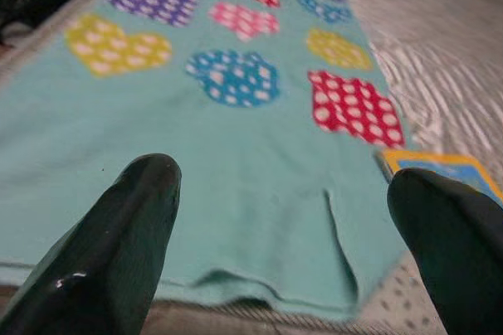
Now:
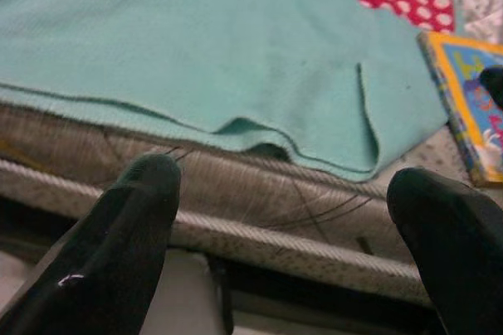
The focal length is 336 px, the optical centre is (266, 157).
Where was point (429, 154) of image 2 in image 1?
[405, 277]
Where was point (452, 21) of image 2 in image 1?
[401, 136]
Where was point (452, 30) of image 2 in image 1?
[403, 144]
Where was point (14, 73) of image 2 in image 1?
out of view
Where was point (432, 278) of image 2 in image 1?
on the gripper
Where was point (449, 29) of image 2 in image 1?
[400, 144]
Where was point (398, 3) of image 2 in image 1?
[353, 124]
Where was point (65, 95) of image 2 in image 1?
[32, 264]
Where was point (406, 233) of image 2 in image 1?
on the gripper
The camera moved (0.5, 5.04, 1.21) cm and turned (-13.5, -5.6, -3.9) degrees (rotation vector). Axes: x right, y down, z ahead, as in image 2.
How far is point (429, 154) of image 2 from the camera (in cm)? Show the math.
In image 1: (405, 277)
Lens distortion: small
Without the rotation = (405, 277) rotated by (13.5, 5.6, 3.9) degrees = (430, 206)
Shift in y = 206 - 154 = 52 px
Pixels from centre = 206 - 157 = 49 px
Depth = (focal length · move down - pixels from centre · move ahead) / shift = (336 · 5.04 - 49 · 1.21) / 52 = (1693.44 - 59.29) / 52 = 1634.15 / 52 = 31.4 cm
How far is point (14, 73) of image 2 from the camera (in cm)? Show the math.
In image 1: out of view, so can't triangulate
Estimated depth ≈ 23.8 cm
